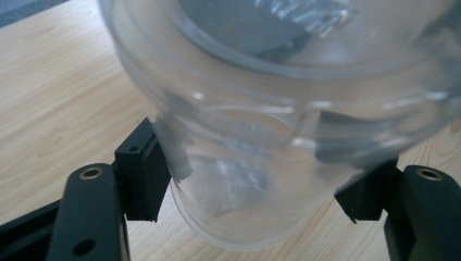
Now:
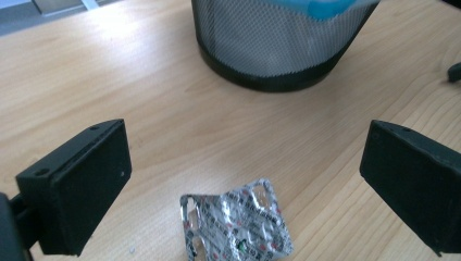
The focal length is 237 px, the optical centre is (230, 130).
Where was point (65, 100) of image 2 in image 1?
[74, 85]
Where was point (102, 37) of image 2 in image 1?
[96, 23]
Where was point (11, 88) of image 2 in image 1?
[24, 77]
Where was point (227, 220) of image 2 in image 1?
[223, 172]
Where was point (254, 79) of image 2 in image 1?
hidden
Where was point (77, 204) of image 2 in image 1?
on the gripper
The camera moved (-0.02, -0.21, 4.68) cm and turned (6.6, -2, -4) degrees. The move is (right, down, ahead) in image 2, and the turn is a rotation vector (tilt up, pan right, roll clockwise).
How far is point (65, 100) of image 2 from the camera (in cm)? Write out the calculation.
Match in image 1: (74, 85)
Lens distortion: small
Without the rotation = (74, 85) rotated by (-6.6, 2, 4) degrees = (91, 103)
Shift in x = 91 − 65 = 26 px
Pixels from centre = 91 − 230 = -139 px
Depth = (focal length × move right − pixels from centre × move ahead) ÷ shift = (237 × (-0.02) − (-139) × 4.68) ÷ 26 = (-4.74 − (-650.52)) ÷ 26 = 645.78 ÷ 26 = 24.8 cm
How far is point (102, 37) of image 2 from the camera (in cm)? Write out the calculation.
Match in image 1: (96, 23)
Lens distortion: small
Without the rotation = (96, 23) rotated by (-6.6, 2, 4) degrees = (119, 48)
Shift in x = 119 − 102 = 17 px
Pixels from centre = 119 − 230 = -111 px
Depth = (focal length × move right − pixels from centre × move ahead) ÷ shift = (237 × (-0.02) − (-111) × 4.68) ÷ 17 = (-4.74 − (-519.48)) ÷ 17 = 514.74 ÷ 17 = 30.3 cm
